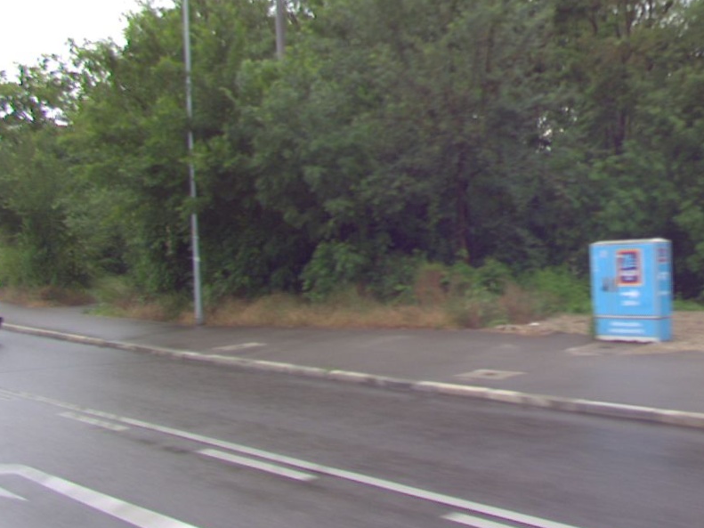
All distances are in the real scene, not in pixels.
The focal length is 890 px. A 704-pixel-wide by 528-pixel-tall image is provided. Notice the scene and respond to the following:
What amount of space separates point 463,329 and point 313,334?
3.64m

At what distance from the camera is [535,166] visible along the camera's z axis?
1962 centimetres

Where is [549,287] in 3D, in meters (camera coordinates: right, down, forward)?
(3.94, 0.46, 17.44)

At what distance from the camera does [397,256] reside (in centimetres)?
1933

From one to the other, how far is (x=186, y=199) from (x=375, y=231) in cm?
427

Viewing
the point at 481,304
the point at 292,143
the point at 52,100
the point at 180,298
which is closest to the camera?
the point at 481,304

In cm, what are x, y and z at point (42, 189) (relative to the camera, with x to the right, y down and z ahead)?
(-1035, -249, 3317)

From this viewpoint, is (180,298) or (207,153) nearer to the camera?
(207,153)

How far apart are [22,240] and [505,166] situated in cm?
2303

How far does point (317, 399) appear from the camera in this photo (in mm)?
10797

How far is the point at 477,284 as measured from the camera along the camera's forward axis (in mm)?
18085

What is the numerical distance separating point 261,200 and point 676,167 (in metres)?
10.1

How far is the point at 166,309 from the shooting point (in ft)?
86.0

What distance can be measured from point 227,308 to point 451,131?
24.6ft

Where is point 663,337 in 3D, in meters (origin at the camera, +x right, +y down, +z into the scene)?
(4.35, 1.02, 11.95)

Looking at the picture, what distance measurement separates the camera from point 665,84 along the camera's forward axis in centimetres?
2335

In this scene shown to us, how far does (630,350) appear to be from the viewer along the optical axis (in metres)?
12.1

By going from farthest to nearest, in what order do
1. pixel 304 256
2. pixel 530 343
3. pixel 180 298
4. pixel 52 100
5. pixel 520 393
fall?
pixel 52 100 > pixel 180 298 > pixel 304 256 > pixel 530 343 > pixel 520 393

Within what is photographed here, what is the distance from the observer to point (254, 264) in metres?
20.9

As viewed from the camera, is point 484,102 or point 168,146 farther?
point 168,146

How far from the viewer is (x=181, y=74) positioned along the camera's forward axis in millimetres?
19689

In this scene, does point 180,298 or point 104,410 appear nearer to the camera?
point 104,410

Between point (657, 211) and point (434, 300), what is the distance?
627cm
